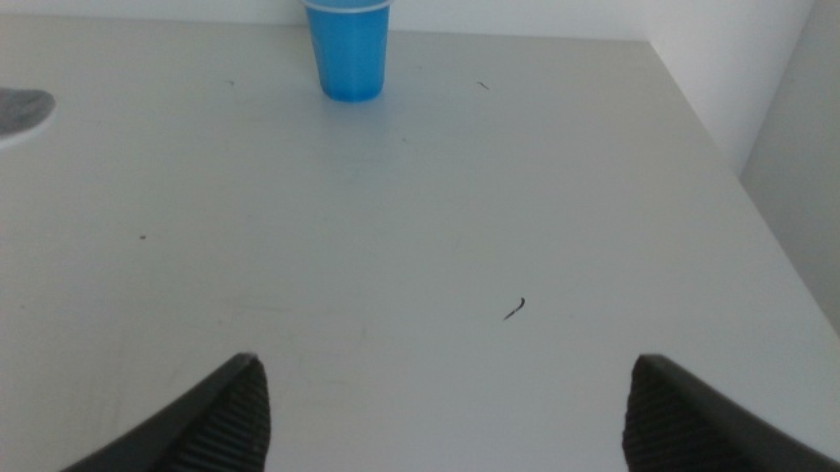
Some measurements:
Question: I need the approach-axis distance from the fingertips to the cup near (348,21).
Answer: Approx. 34.9 centimetres.

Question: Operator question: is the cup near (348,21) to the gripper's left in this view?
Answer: Yes.

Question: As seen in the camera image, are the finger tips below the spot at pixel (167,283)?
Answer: Yes.

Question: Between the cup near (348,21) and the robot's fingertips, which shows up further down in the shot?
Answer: The robot's fingertips.

